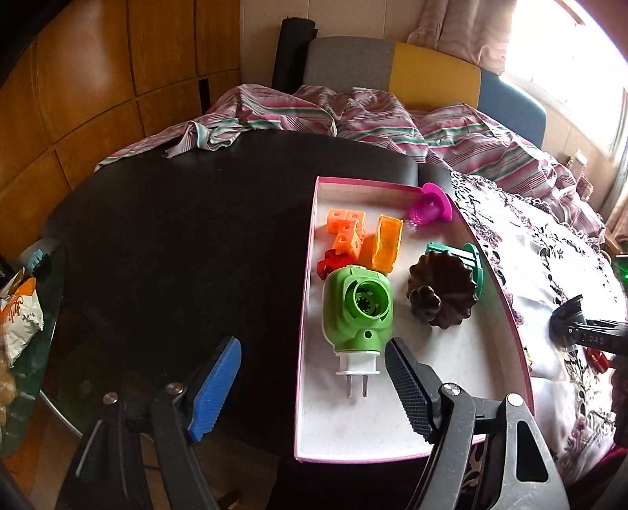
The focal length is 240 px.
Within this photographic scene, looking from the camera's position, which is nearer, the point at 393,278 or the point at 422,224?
the point at 393,278

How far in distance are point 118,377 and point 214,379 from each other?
163mm

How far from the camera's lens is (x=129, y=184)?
1.214 ft

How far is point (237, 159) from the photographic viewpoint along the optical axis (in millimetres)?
403

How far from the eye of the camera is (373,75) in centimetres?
69.9

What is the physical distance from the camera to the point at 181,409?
62mm

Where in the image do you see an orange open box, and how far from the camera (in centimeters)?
(387, 245), 22.4 centimeters

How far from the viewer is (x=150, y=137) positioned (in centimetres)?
56.4

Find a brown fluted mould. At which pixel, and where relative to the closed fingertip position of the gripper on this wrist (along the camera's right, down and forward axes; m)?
(444,292), offset (0.100, -0.020, 0.032)

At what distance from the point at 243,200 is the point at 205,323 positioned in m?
0.19

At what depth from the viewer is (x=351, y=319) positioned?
14.7cm

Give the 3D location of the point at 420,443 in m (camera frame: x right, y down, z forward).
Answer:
(0.077, 0.119, 0.126)

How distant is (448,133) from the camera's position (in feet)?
1.85

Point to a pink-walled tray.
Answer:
(310, 298)

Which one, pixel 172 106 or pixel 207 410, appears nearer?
pixel 207 410

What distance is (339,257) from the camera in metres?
0.22

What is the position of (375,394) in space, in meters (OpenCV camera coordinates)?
(0.045, 0.086, 0.153)

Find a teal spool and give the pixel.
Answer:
(469, 261)

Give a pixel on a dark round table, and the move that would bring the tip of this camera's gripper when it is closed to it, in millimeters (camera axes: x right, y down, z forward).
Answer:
[177,243], offset (-161, -71, 126)

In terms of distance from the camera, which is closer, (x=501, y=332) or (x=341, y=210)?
(x=501, y=332)

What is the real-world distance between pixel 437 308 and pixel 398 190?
7.90 inches

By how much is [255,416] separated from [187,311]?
0.372 feet
